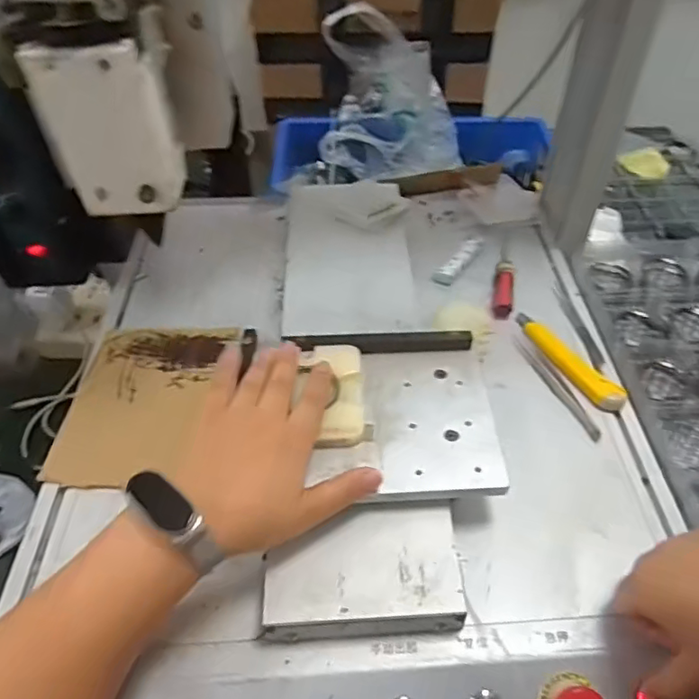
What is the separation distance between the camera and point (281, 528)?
1.062 ft

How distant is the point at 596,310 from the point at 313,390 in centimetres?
31.1

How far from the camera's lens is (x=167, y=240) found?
0.646m

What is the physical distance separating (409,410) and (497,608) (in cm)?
14.6

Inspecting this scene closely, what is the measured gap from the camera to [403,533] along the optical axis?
35.8 cm

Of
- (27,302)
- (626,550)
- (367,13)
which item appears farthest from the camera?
(367,13)

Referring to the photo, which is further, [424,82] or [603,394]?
[424,82]

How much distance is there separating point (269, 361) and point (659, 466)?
303 mm

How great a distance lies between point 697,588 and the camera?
28.1cm

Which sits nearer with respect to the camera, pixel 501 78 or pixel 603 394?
pixel 603 394

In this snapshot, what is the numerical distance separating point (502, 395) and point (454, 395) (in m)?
0.070

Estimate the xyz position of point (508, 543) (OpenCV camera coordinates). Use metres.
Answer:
(0.109, 0.134, 0.375)

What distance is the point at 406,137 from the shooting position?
0.874m

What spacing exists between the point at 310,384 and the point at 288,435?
5.2 centimetres

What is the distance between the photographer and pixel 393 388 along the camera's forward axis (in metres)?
0.425

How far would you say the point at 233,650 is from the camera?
0.332 metres

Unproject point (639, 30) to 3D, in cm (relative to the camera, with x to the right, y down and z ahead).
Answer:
(23.3, -25.1, 47.6)

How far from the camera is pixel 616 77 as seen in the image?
501mm

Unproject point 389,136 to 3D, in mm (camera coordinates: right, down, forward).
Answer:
(62, -306, 882)

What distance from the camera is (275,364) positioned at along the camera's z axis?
41.3cm

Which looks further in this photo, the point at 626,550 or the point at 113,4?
the point at 626,550

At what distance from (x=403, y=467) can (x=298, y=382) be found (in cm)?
9.3

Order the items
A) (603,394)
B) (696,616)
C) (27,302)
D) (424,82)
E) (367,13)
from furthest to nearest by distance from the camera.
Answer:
(424,82)
(367,13)
(27,302)
(603,394)
(696,616)
